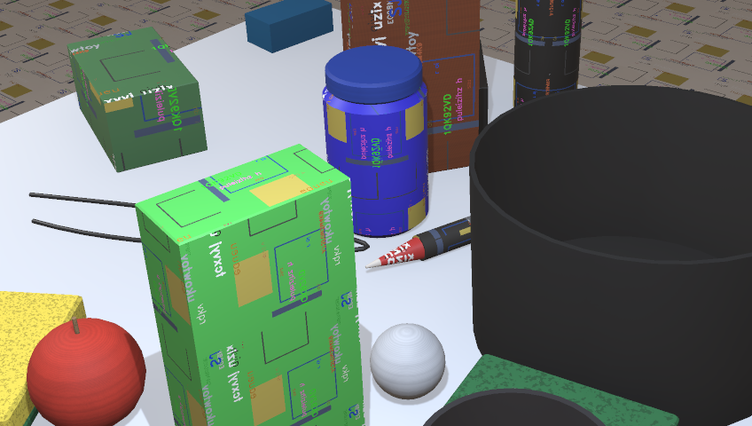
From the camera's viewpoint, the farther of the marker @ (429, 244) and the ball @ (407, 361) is the marker.
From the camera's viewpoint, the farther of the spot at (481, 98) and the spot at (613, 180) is the spot at (481, 98).
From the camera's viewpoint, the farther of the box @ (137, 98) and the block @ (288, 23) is the block.
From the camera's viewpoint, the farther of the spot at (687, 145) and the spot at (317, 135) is the spot at (317, 135).
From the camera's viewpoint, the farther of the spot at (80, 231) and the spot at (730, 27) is the spot at (730, 27).
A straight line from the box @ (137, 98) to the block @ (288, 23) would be 247 millimeters long.
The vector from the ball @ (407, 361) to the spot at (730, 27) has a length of 2515 millimeters.
